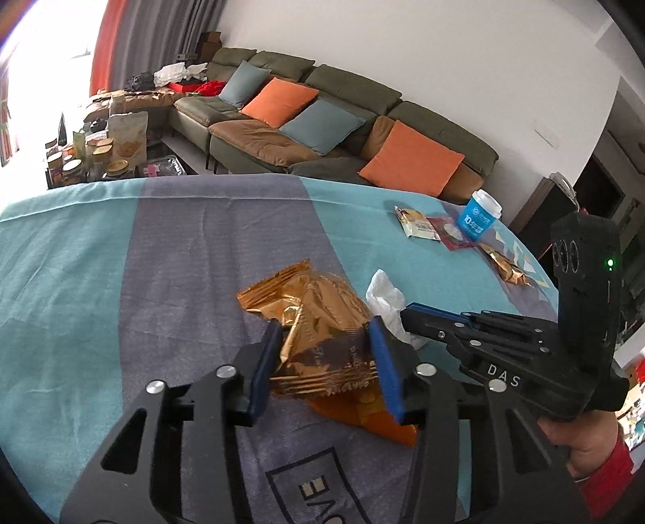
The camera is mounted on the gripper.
[request] Compared with the crumpled gold foil wrapper seen at (315, 310), is the spot at (434, 336) closer to the camera? Reply YES or NO.
[reply] NO
[request] Tell me the distance between the camera and the spot at (338, 102). Roughly is fine.
[reply] 137 cm
[request] Which is nearer in depth, the spot at (390, 360) or the spot at (319, 177)?
[reply] The spot at (390, 360)
[request] distance camera the spot at (336, 87)
Roughly is fine.
[reply] 142 cm
[request] how far away is the spot at (279, 297) from the camera in this shot
Roughly is fine.
[reply] 12 cm
